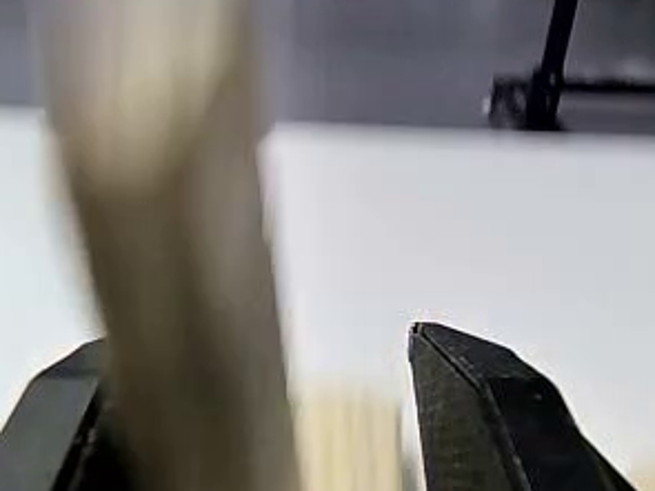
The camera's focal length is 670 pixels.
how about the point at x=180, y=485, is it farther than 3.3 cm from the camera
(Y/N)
Y
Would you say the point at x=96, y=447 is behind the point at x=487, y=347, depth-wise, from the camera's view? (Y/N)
N
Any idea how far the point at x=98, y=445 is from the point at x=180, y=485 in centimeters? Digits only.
0.9
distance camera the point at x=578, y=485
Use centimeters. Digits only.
5.9
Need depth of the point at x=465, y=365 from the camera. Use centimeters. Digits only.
7.4
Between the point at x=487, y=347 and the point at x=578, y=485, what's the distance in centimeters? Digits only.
2.6
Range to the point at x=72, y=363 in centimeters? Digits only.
6.9
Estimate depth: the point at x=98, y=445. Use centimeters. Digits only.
6.0
